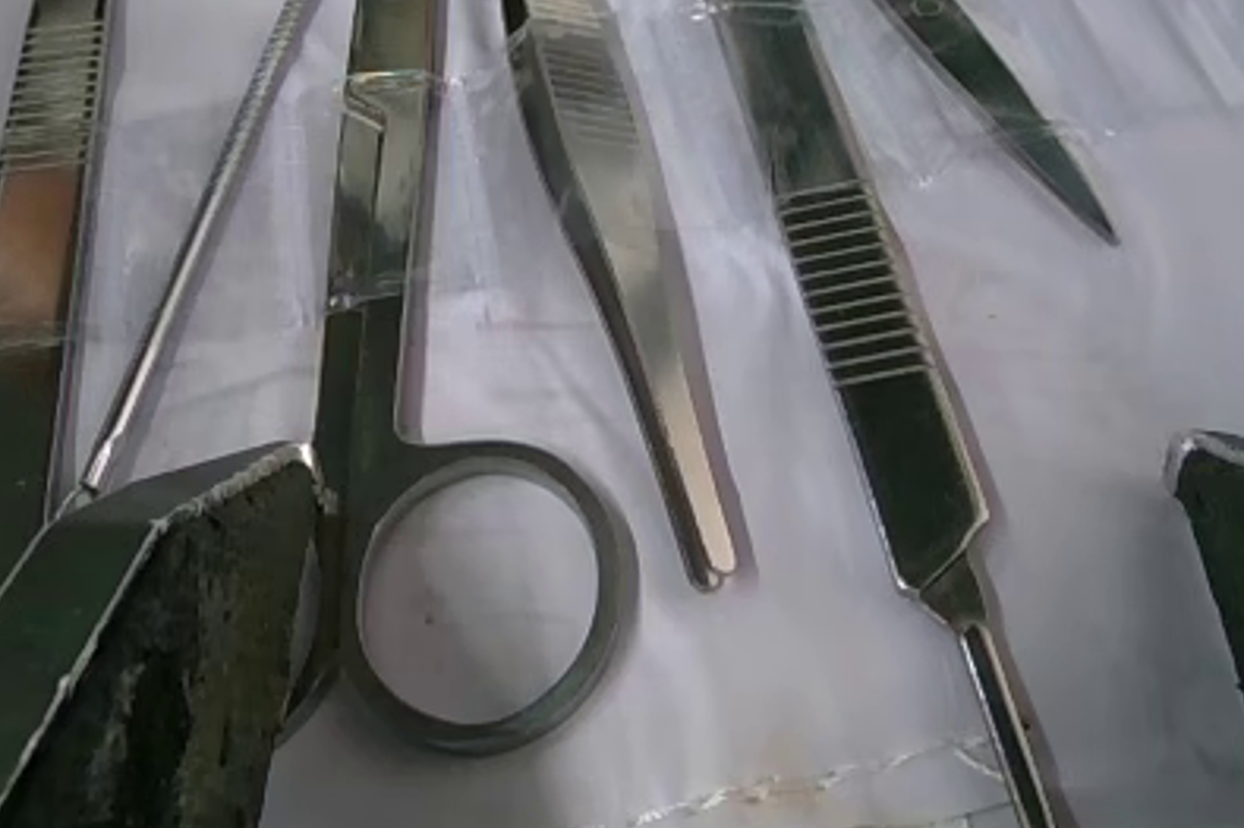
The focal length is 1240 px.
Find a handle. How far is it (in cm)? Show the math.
Location: (420, 470)
Endpoints: (341, 594), (630, 602)
Span in pixels = sqrt((630 - 341)**2 + (602 - 594)**2) = 289 px
Physical span ~ 2.4 cm
Distance = focal length * physical span / span in pixels = 1240 * 2.4 / 289 = 10.3 cm
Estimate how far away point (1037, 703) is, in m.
0.092
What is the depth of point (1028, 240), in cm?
11.6
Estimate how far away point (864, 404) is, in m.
0.107
